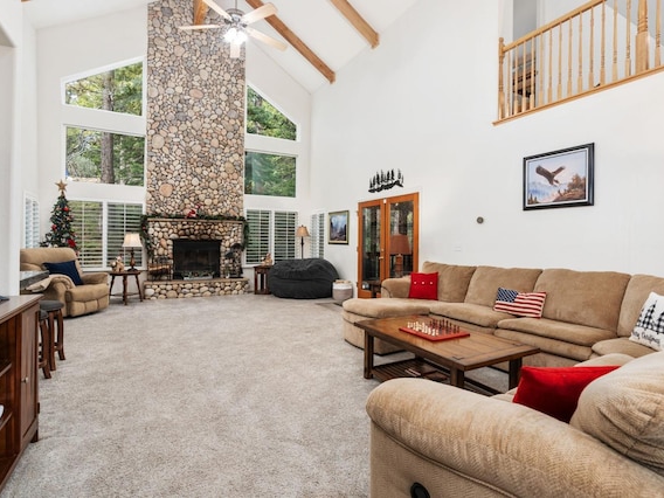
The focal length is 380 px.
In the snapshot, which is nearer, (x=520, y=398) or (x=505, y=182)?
(x=520, y=398)

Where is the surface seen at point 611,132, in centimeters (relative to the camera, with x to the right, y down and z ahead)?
(271, -113, 367)

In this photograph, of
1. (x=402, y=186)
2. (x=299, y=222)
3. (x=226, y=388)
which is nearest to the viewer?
(x=226, y=388)

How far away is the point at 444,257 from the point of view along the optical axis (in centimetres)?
554

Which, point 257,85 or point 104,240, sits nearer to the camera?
point 104,240

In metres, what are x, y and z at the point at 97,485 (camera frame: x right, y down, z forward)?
(-1.12, 1.13, 1.79)

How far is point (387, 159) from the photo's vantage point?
6741mm

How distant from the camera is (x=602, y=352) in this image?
2.72 m

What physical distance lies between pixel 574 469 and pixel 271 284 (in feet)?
23.9

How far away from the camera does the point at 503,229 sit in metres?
4.73

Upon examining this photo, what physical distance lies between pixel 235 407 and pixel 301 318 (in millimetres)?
3044

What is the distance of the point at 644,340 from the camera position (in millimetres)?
2743

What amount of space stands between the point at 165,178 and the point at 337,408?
683cm

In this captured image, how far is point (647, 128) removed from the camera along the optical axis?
3431mm

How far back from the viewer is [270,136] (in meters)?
9.13

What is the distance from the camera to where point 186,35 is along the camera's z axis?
8.10m

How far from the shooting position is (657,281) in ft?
10.1

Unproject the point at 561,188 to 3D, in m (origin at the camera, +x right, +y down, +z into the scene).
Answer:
(2.48, -0.65, 4.09)

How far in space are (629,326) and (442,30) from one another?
466cm

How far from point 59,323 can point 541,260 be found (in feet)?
16.6

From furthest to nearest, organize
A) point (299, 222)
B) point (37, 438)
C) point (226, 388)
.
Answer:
1. point (299, 222)
2. point (226, 388)
3. point (37, 438)

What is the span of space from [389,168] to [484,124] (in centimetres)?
199

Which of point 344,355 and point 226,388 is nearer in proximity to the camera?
point 226,388
